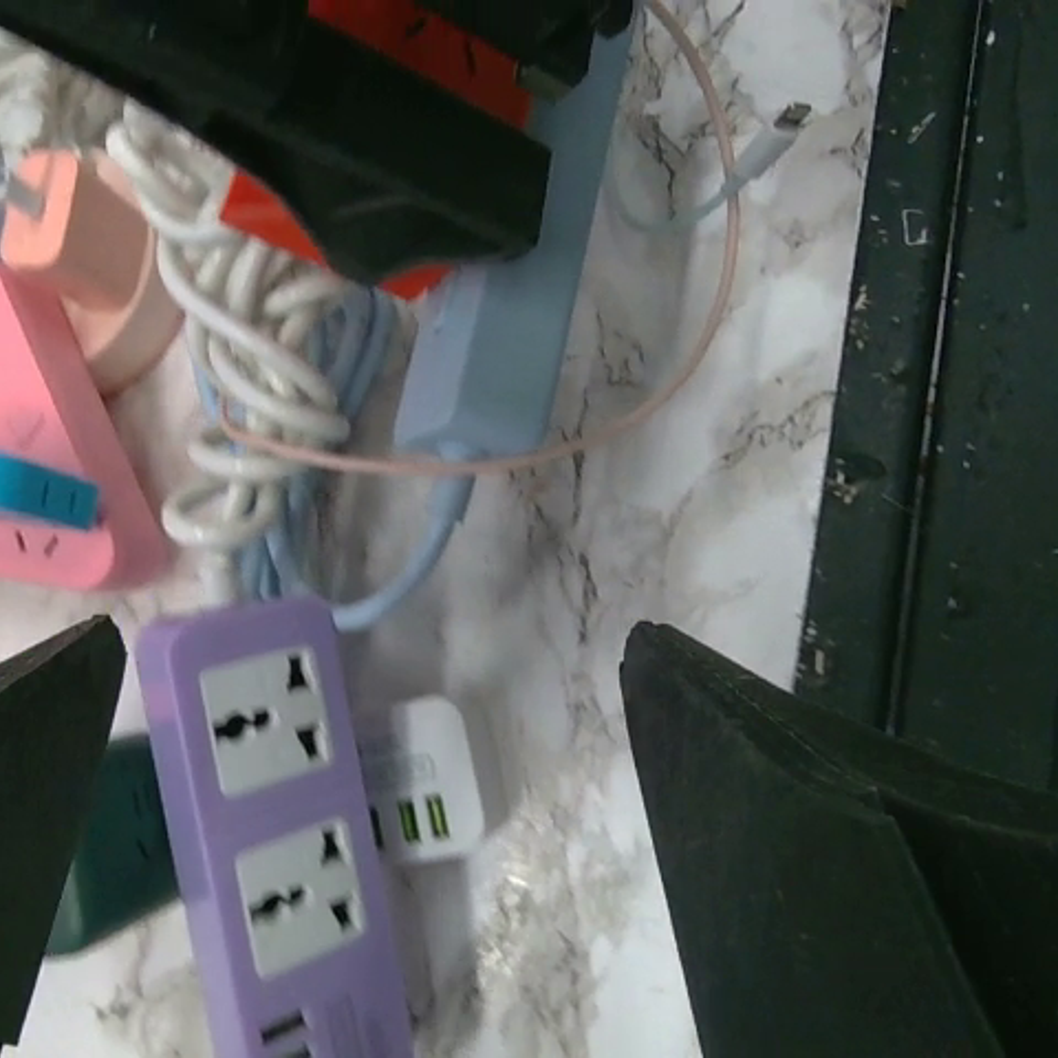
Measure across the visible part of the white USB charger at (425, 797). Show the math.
Actual span ~ 5.0 cm
Edges: (404, 700), (440, 860)
Span in the image = sqrt((440 - 404)**2 + (860 - 700)**2) = 164 px
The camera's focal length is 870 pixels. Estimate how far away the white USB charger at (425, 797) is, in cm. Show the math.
Depth = focal length * actual span / span in the image = 870 * 5.0 / 164 = 26.5 cm
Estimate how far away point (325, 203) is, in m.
0.18
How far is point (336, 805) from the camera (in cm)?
23.2
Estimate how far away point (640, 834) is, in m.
0.28
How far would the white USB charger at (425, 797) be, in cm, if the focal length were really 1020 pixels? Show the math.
Depth = focal length * actual span / span in the image = 1020 * 5.0 / 164 = 31.1 cm
